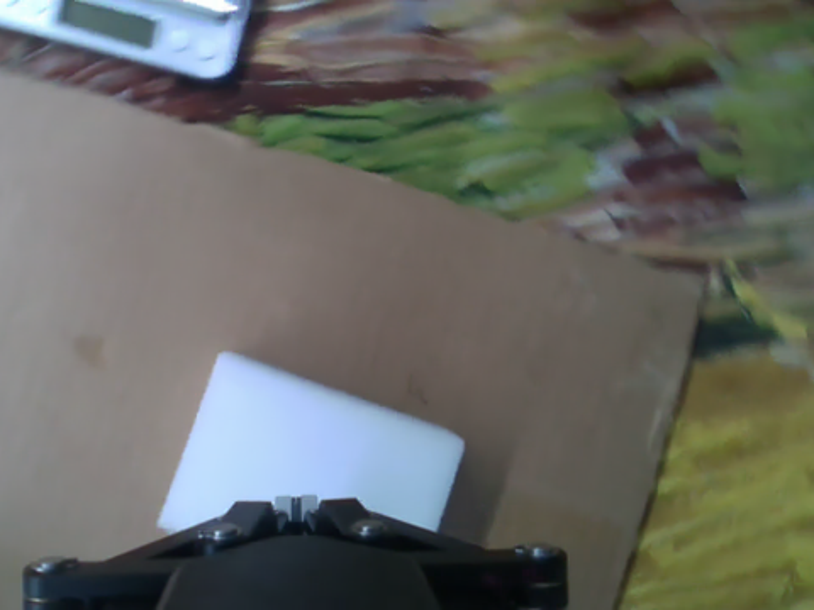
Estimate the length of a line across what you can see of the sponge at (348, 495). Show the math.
Physical span ≈ 9.9 cm
Edge pixels: (188, 438), (438, 527)
Span in pixels = √((438 - 188)² + (527 - 438)²) = 265 px
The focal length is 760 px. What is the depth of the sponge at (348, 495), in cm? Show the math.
Distance = focal length × physical span / span in pixels = 760 × 9.9 / 265 = 28.4 cm
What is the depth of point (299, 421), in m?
0.29
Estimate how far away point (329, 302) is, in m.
0.32
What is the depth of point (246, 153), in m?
0.32
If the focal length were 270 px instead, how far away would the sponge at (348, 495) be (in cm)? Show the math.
Distance = focal length × physical span / span in pixels = 270 × 9.9 / 265 = 10.1 cm
